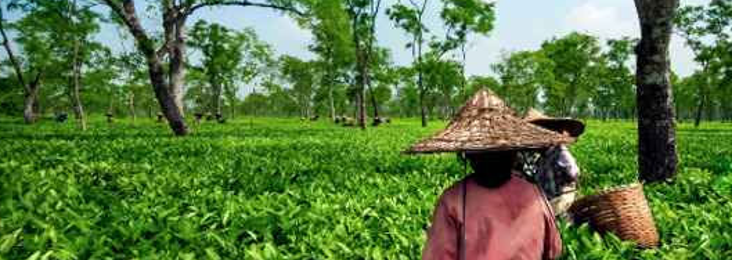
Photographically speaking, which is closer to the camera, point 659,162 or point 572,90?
point 659,162

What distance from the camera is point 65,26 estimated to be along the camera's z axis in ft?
84.0

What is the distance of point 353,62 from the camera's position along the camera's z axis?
67.9m

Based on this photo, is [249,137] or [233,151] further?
[249,137]

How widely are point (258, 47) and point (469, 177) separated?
69444mm

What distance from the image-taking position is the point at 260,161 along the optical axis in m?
11.5

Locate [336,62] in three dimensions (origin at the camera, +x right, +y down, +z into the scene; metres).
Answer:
(-3.54, -8.69, 67.92)

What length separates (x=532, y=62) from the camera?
60.8 m

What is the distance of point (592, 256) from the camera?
4301 millimetres

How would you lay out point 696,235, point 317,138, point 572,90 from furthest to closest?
point 572,90 > point 317,138 > point 696,235

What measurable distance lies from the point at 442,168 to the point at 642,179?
13.1ft

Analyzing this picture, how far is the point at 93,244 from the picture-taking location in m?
5.05

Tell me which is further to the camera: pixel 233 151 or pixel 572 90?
pixel 572 90

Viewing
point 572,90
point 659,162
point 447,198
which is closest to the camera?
point 447,198

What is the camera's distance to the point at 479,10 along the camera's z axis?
138ft

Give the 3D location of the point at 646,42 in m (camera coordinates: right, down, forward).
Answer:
(4.20, -1.32, 7.30)

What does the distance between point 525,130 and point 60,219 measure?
497 centimetres

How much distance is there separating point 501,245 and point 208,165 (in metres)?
8.55

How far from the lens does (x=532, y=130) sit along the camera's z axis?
3084 millimetres

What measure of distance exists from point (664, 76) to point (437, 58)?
36952mm

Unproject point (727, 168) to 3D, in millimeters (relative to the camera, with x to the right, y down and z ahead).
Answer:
(6672, 696, 8784)

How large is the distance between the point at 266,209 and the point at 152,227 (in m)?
1.25

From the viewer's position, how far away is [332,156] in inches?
514
